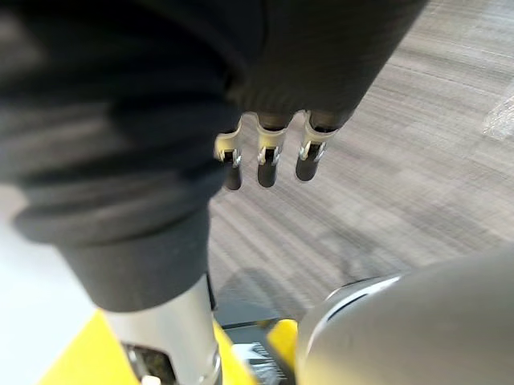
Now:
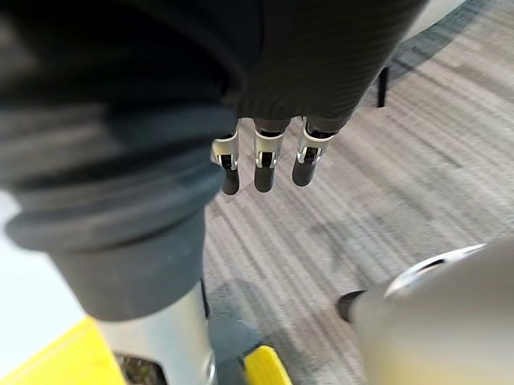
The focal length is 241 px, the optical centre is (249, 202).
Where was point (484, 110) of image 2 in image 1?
[407, 83]
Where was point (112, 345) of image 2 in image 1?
on the gripper
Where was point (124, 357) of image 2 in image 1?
on the gripper
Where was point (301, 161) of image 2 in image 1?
on the gripper
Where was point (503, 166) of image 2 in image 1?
[432, 123]
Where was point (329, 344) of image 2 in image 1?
hidden
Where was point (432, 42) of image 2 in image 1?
hidden
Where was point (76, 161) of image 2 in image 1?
on the gripper
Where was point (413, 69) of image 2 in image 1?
hidden
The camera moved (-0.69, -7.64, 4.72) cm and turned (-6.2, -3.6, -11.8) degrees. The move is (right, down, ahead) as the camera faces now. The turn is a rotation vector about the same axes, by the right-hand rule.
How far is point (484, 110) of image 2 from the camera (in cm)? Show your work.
In image 1: (407, 83)
Lens distortion: too large to triangulate
Depth by eye ≈ 51.8 cm
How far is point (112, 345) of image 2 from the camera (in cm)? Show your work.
In image 1: it moves with the camera, so can't triangulate
Depth by eye ≈ 6.2 cm
